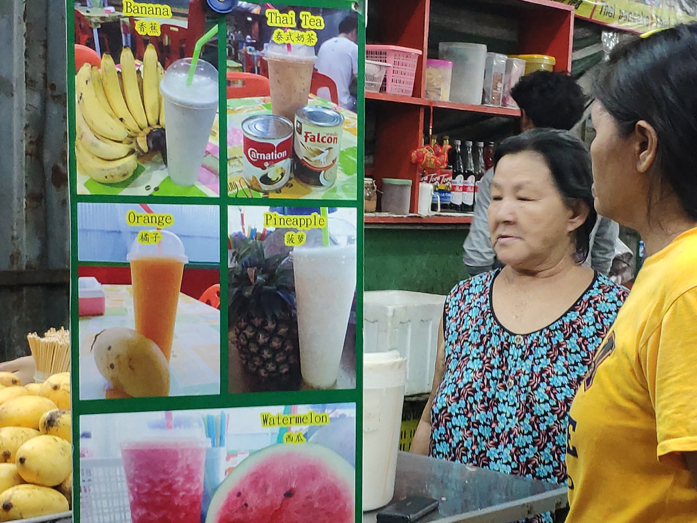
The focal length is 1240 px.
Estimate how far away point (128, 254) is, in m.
1.562
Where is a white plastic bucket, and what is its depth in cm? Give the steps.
Pixel: (382, 424)
Opposite edges: (376, 507), (385, 351)
Size in pixels = √((385 − 376)² + (507 − 351)²) = 156 px
Physical size ≈ 25.0 cm
Depth = focal length × physical size ÷ size in pixels = 1240 × 25.0 ÷ 156 = 198.7 cm
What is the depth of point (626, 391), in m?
1.591
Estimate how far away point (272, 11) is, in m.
1.581
